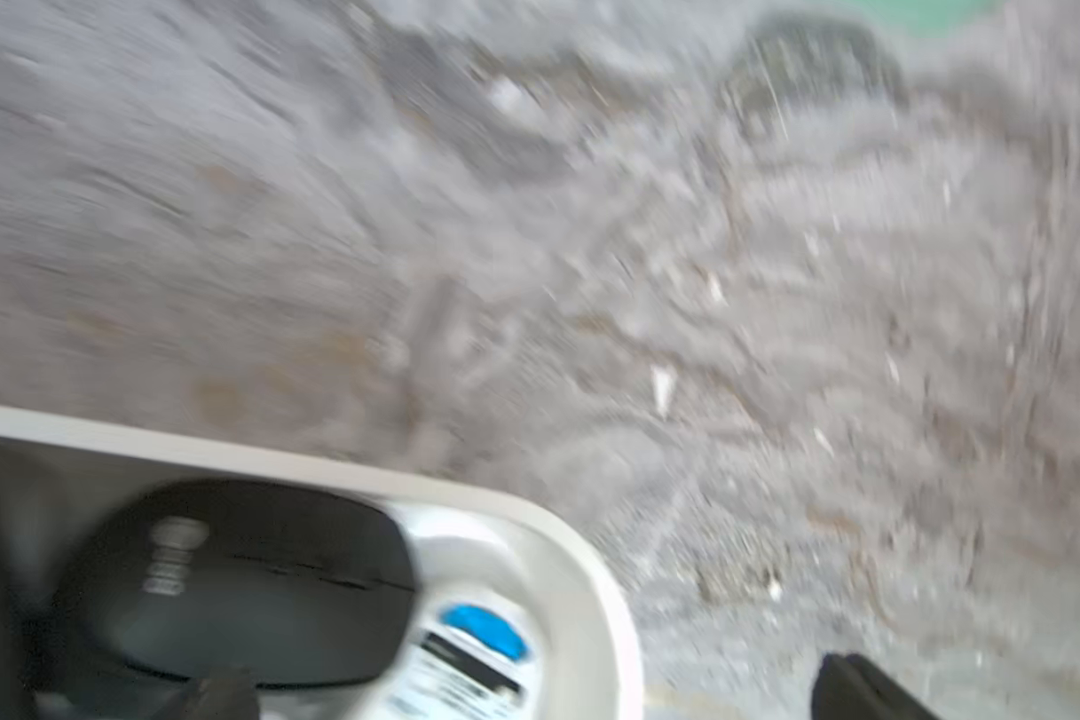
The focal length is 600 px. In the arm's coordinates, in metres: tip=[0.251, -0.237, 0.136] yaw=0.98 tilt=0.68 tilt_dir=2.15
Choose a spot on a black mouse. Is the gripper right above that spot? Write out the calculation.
Black mouse: at (262, 579)
Going straight down, the gripper lands at: (440, 561)
Gap right in the image ≈ -0.049 m
Gap up in the image ≈ 0.002 m
Image right, in the arm's axes = (cos(yaw), sin(yaw)) = (cos(0.98), sin(0.98)) = (0.557, 0.830)
Image up, in the arm's axes = (-sin(yaw), cos(yaw)) = (-0.830, 0.557)
Move = gap right * image right + gap up * image up = -0.049 * (0.557, 0.830) + 0.002 * (-0.830, 0.557) = (-0.029, -0.040) m
New position = tip + move = (0.251, -0.237) + (-0.029, -0.040) = (0.222, -0.277) m
Distance to move = sqrt((-0.029)^2 + (-0.040)^2) = 0.049 m
Lined up (within 0.02 m)? 0.049 >= 0.02, so no
